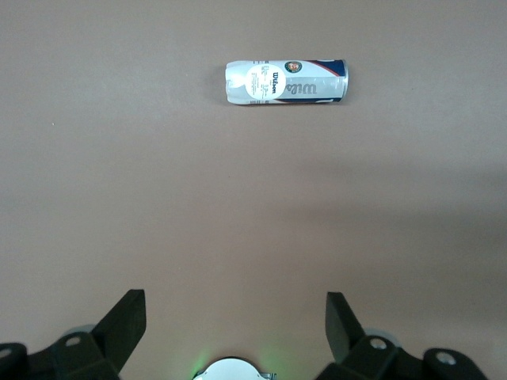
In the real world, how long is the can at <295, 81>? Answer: 212 millimeters
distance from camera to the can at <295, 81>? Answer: 532 millimeters
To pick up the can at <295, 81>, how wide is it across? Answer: 74 millimeters
